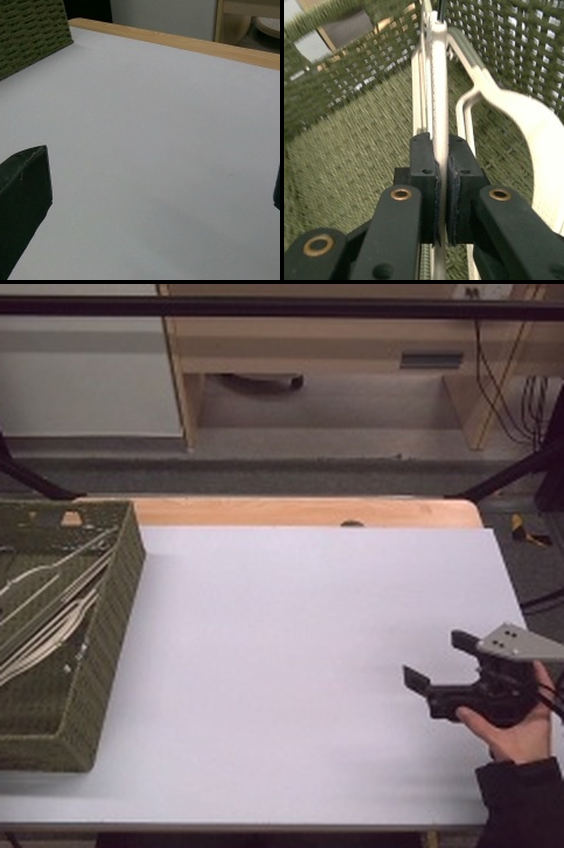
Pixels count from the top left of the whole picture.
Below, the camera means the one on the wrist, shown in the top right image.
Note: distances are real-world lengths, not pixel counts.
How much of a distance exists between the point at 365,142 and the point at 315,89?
9.0 cm

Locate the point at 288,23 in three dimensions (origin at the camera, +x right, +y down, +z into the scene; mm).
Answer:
(-132, -113, 238)

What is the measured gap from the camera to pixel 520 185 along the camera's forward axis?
0.722ft

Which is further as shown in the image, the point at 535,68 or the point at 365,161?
the point at 365,161

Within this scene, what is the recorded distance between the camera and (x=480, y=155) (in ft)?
0.797

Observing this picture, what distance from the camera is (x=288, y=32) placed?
0.241 meters

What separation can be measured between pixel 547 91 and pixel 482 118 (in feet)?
0.209

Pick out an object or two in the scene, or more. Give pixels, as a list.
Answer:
- cream plastic hanger (439, 88)

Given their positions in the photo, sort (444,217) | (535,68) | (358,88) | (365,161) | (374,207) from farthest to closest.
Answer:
(358,88) → (365,161) → (374,207) → (535,68) → (444,217)

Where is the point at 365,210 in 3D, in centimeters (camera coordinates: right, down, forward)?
(-5.7, 6.8, 24.2)

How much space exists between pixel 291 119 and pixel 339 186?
112 millimetres

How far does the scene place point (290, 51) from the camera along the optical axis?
0.832 ft

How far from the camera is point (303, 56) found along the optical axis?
0.263 metres

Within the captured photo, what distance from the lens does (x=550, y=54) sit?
19.4 cm

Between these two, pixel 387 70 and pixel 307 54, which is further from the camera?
pixel 307 54

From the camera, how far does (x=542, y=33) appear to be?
18.9cm

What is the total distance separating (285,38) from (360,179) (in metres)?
0.160

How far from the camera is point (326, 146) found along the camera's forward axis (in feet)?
0.973
